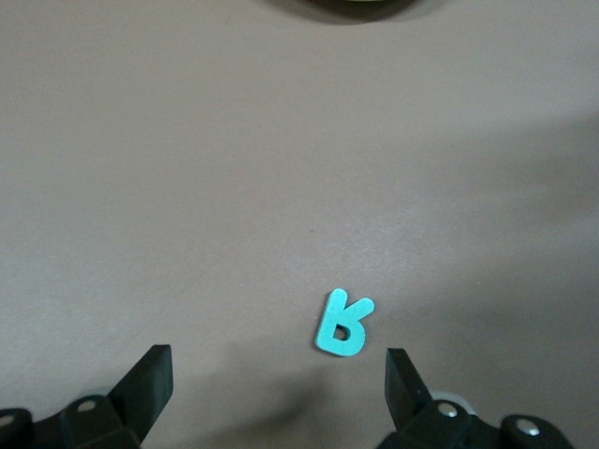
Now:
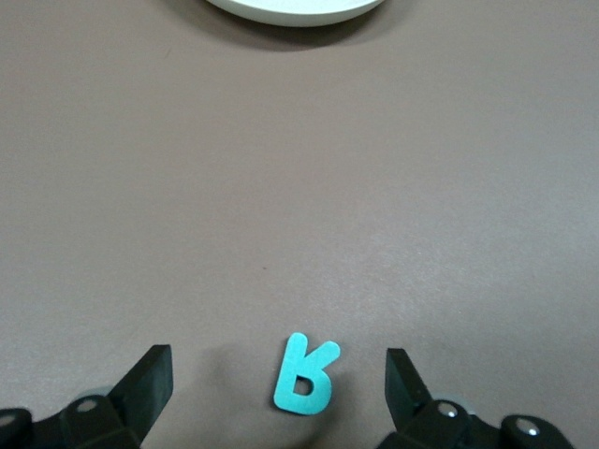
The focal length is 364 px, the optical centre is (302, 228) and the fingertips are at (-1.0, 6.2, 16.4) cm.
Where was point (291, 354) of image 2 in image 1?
[332, 306]
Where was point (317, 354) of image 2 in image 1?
[355, 308]
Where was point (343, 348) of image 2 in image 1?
[376, 304]
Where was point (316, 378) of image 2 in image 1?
[353, 327]
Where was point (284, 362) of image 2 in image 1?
[326, 312]
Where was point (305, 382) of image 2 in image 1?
[343, 329]
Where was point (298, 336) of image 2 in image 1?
[339, 291]
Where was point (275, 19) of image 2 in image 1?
out of view
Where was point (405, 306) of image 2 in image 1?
[431, 273]
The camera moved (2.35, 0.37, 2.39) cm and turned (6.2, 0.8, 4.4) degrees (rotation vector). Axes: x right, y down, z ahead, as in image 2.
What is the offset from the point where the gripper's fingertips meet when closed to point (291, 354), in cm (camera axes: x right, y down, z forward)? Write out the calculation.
In image 1: (332, 306)
Lens distortion: small
With the camera's turn undone = (332, 306) rotated by (-6.2, -0.8, -4.4) degrees = (335, 346)
Disparity in x = 335 − 291 = 44 px
Pixels from centre = 335 − 302 = 33 px
Depth = (focal length × move right − pixels from centre × move ahead) ÷ disparity = (364 × 2.35 − 33 × 2.39) ÷ 44 = (855.4 − 78.87) ÷ 44 = 776.53 ÷ 44 = 17.6 cm
Right of the camera = (x − centre x) × depth ÷ focal length = (291 − 302) × 17.6 ÷ 364 = -0.5 cm
Down from the camera = (y − centre y) × depth ÷ focal length = (354 − 228) × 17.6 ÷ 364 = 6.1 cm
From the fingertips = (right, down, depth) − fingertips = (-0.5, 6.1, 17.6) − (-1.0, 6.2, 16.4) = (0.5, -0.1, 1.2) cm
Would closing now pinch that exact spot? maybe
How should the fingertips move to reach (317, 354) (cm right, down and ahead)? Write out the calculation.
In image 1: (355, 308)
Lens distortion: small
With the camera's turn undone = (355, 308) rotated by (-6.2, -0.8, -4.4) degrees = (359, 346)
Disparity in x = 359 − 317 = 42 px
Pixels from centre = 359 − 302 = 57 px
Depth = (focal length × move right − pixels from centre × move ahead) ÷ disparity = (364 × 2.35 − 57 × 2.39) ÷ 42 = (855.4 − 136.23) ÷ 42 = 719.17 ÷ 42 = 17.1 cm
Right of the camera = (x − centre x) × depth ÷ focal length = (317 − 302) × 17.1 ÷ 364 = 0.7 cm
Down from the camera = (y − centre y) × depth ÷ focal length = (354 − 228) × 17.1 ÷ 364 = 5.9 cm
From the fingertips = (right, down, depth) − fingertips = (0.7, 5.9, 17.1) − (-1.0, 6.2, 16.4) = (1.7, -0.3, 0.7) cm
Would closing now pinch that exact spot? maybe
